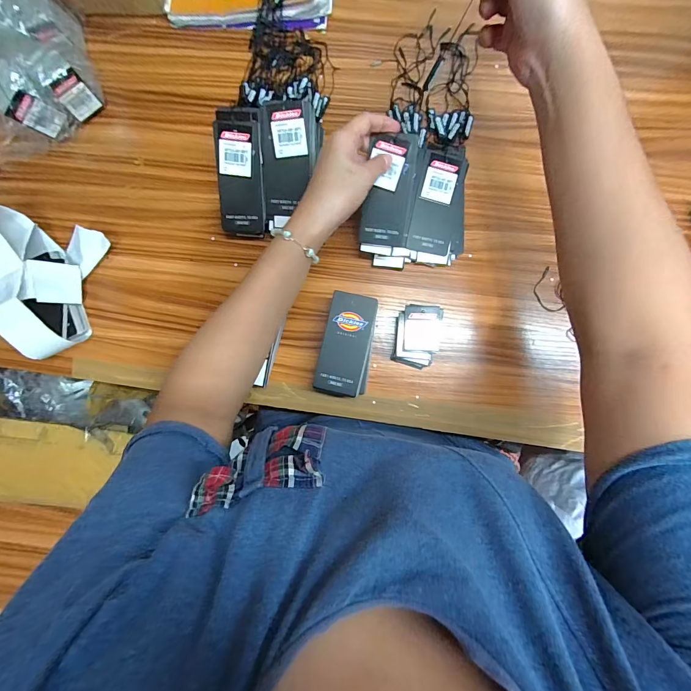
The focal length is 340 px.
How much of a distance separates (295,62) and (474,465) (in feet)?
1.636

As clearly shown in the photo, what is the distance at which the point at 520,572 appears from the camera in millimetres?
176

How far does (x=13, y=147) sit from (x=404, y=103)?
0.498 m

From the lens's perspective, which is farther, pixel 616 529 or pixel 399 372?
pixel 399 372

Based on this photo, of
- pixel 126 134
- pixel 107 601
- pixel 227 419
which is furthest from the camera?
pixel 126 134

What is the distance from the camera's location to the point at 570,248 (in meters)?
0.262

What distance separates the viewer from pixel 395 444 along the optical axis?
27.4 cm

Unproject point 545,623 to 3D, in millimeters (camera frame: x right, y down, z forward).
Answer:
(91, 126, 155)

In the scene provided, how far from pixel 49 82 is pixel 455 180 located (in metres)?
0.470

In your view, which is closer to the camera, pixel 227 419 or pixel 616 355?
pixel 616 355

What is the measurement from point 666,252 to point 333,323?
0.898 ft

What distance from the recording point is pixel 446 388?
1.310 ft

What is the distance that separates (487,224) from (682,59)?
0.295 m

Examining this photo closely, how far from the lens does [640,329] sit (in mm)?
229

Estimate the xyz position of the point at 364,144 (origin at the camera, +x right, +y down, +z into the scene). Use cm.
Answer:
(2.0, -20.7, 35.1)

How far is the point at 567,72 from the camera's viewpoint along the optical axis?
0.232 metres

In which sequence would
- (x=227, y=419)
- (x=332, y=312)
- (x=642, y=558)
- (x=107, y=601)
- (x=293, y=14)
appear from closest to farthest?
(x=107, y=601), (x=642, y=558), (x=227, y=419), (x=332, y=312), (x=293, y=14)

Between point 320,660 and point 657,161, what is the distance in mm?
581

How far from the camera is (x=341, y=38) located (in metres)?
0.426

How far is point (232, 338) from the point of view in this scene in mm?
313

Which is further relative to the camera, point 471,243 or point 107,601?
point 471,243

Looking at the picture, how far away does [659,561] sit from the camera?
0.169 meters

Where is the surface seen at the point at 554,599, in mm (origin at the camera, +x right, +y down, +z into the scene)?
(105, 127, 172)
